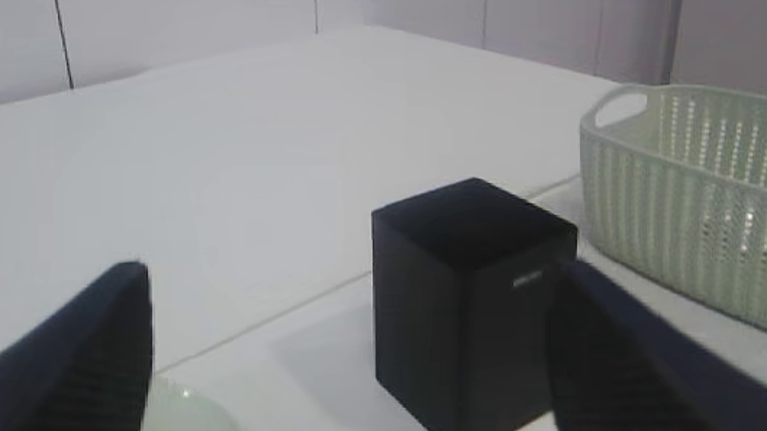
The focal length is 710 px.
Query: Align with the basket @ column 689, row 179: left or right? Tell me briefly.
Result: Right, that's it.
Query: Would the gripper still be short of the basket @ column 689, row 179 after advancing 60 cm in the direction it points?
Result: no
